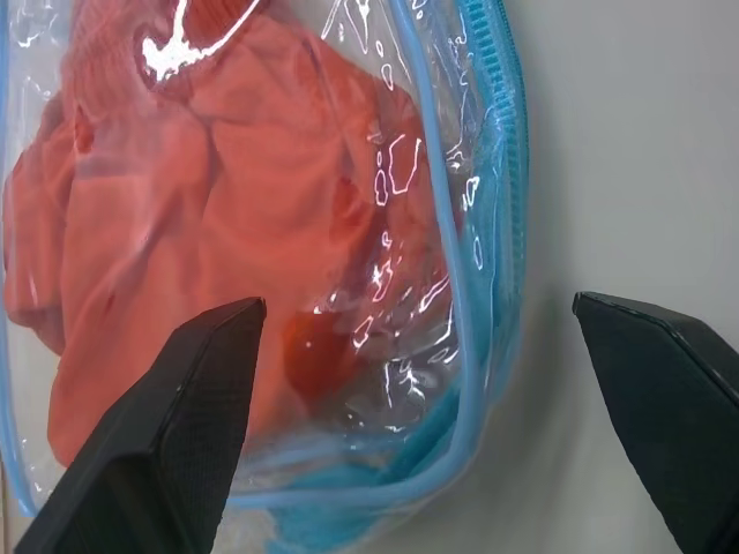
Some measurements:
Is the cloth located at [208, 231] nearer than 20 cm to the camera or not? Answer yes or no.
Yes.
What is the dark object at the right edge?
It is one of the gripper's black fingers.
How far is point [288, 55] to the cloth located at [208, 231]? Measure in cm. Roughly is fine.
6
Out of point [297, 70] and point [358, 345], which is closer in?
point [358, 345]
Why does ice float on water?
Ice floats because it is less dense than liquid water.
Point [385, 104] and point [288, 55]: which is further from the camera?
point [288, 55]
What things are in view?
Clear zippered pouch, orange-red fabric, black gripper fingers, pale surface
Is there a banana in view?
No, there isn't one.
